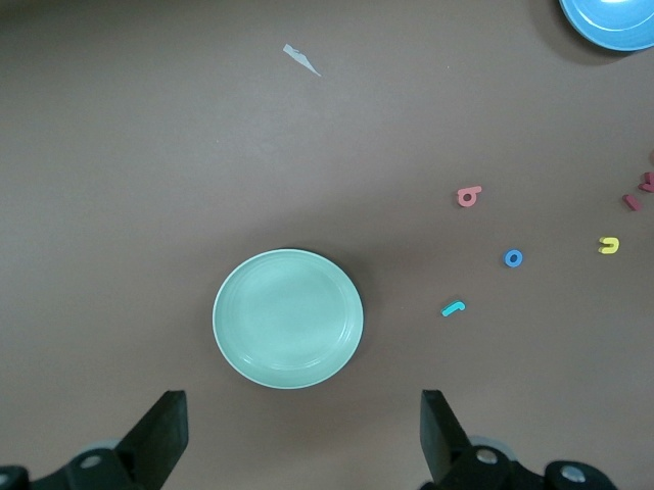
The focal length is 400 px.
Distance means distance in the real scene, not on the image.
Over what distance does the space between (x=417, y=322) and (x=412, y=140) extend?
0.820ft

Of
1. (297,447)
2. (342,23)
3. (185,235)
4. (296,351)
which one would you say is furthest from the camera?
(297,447)

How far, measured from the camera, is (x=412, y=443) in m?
0.605

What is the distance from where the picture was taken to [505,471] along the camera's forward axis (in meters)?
0.098

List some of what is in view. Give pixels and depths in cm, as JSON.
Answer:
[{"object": "brown tabletop", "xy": [153, 184], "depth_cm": 49.6}]

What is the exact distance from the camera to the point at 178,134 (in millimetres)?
486

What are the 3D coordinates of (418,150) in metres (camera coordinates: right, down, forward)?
(0.114, -0.128, 0.510)

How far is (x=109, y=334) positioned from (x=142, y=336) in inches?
1.71

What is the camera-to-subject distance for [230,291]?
51.9 centimetres

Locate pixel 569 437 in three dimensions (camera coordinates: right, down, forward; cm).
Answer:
(38.0, 29.9, 62.3)

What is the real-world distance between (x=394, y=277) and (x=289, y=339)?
0.554 ft

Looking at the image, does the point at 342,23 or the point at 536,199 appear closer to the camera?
the point at 342,23

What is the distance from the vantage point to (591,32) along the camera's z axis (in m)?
0.480

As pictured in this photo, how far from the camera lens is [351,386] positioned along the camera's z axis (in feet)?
1.891

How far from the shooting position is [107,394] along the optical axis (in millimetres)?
554

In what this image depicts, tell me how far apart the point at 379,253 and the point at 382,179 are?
0.326 ft

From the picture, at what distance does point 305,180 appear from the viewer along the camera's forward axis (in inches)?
20.02

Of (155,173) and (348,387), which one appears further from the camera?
(348,387)
